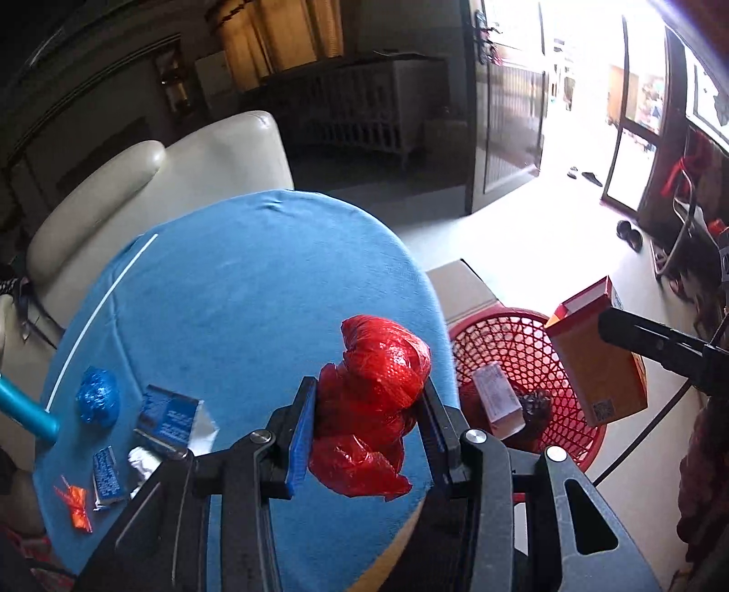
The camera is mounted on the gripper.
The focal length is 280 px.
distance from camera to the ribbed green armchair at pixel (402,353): ribbed green armchair not visible
crumpled red plastic bag in view: YES
blue packet position in the image: (169,419)
